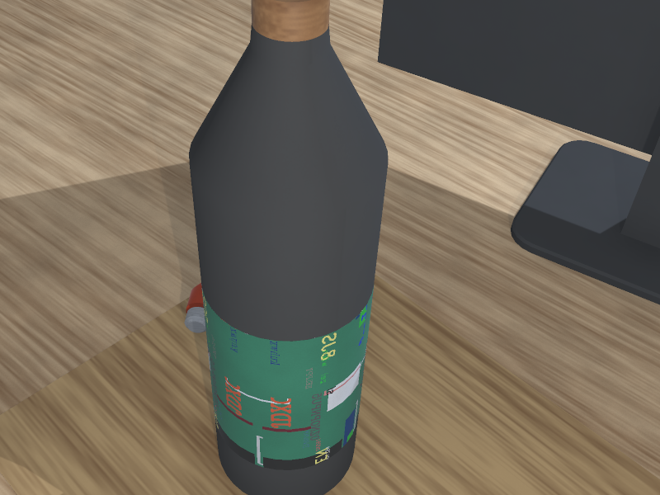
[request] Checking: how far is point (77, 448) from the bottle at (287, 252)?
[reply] 10.0 in
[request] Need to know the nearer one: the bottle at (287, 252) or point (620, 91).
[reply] The bottle at (287, 252)
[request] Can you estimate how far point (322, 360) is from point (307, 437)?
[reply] 2.6 in
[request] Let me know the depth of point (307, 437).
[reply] 17.0 in
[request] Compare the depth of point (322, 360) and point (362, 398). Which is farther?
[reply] Point (362, 398)
